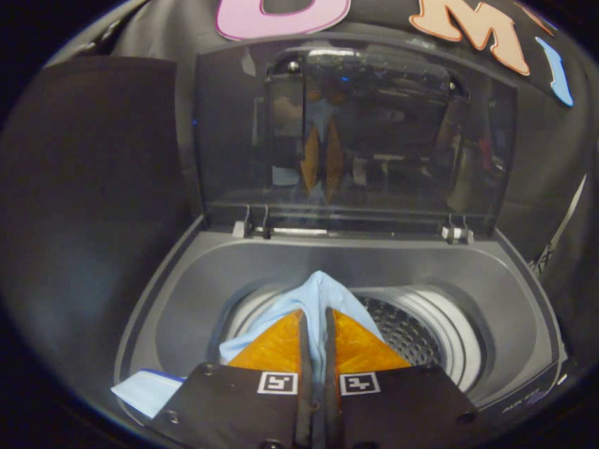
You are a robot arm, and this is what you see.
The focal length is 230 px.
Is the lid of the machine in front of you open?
Yes, the lid is raised.
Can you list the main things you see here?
A top-loading washing machine, its see-through lid, light blue cloth, orange gripper fingers, colourful letters and dark fabric.
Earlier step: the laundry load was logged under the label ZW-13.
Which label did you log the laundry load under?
The laundry load was logged under ZW-13.
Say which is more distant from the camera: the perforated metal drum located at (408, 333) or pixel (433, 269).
pixel (433, 269)
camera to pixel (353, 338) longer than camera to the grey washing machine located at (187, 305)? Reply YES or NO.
NO.
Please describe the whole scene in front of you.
My gripper, with its orange fingers, is holding a light blue cloth over the open drum of a grey top-loading machine. The dark see-through lid is raised behind it. Dark fabric surrounds the machine, with colourful letters along the top of the view.
